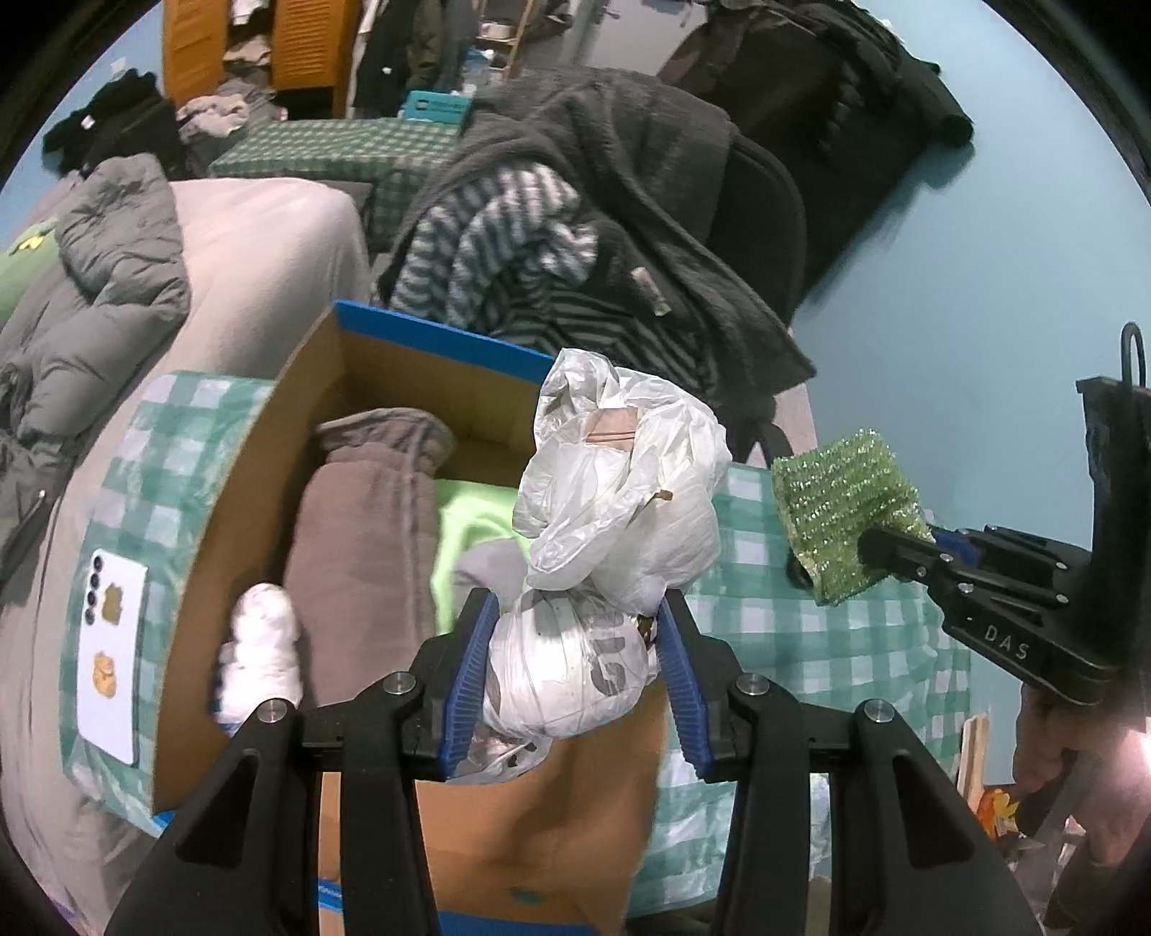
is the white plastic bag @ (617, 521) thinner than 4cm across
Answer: No
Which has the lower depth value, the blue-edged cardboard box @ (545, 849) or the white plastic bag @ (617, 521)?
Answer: white plastic bag
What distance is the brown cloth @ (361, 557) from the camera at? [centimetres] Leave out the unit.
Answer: 22.5
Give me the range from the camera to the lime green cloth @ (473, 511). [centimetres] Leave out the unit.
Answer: 30.2
